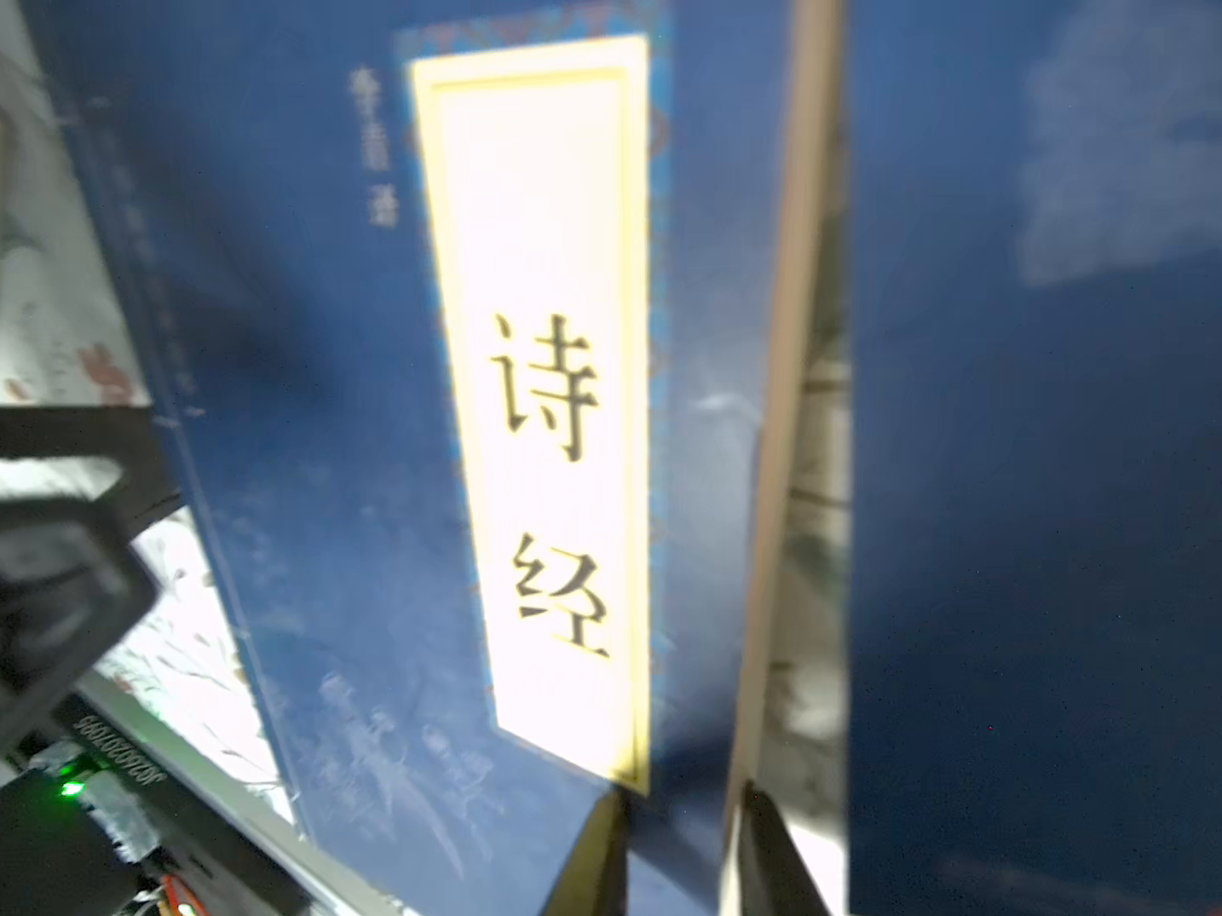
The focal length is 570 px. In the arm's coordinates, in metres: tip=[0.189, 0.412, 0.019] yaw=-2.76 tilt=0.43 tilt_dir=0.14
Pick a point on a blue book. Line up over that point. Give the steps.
Blue book: pixel (1194, 215)
Going straight down, the gripper lands at: (694, 829)
Gap right in the image ~ 0.045 m
Gap up in the image ~ 0.084 m
Image right, in the arm's axes = (cos(yaw), sin(yaw)) = (cos(-2.76), sin(-2.76)) = (-0.928, -0.372)
Image up, in the arm's axes = (-sin(yaw), cos(yaw)) = (0.372, -0.928)
Move = gap right * image right + gap up * image up = 0.045 * (-0.928, -0.372) + 0.084 * (0.372, -0.928) = (-0.011, -0.095) m
Goal = tip + move = (0.189, 0.412) + (-0.011, -0.095) = (0.178, 0.317) m
Length of the move = sqrt((-0.011)**2 + (-0.095)**2) = 0.096 m
Lined up already (within 0.02 m)? 0.096 >= 0.02, so no
